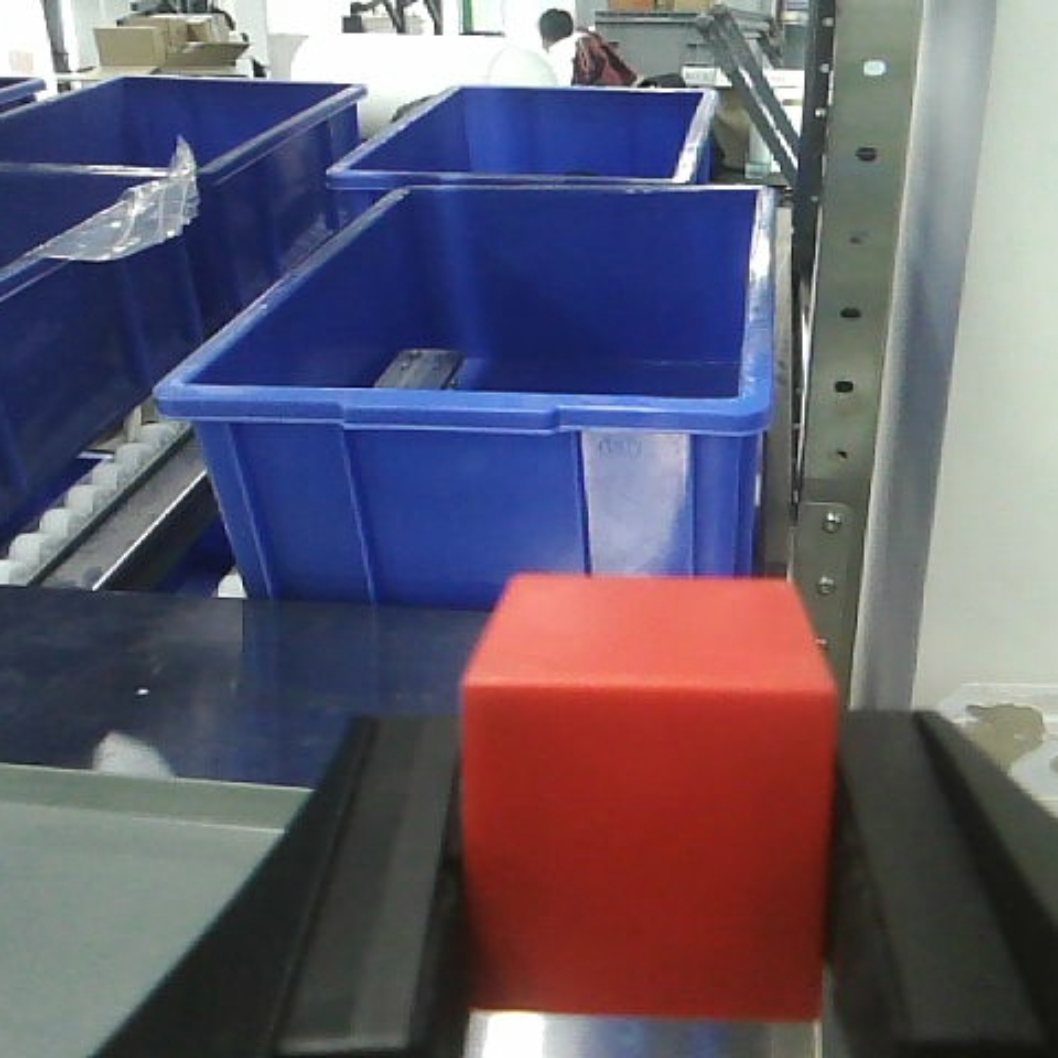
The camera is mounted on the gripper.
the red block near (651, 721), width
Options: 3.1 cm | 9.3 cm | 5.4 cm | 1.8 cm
3.1 cm
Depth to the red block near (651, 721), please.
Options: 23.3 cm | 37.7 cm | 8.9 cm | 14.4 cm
8.9 cm
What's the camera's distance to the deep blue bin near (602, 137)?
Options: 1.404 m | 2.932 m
1.404 m
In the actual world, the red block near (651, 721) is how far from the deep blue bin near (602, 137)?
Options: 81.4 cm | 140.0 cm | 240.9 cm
140.0 cm
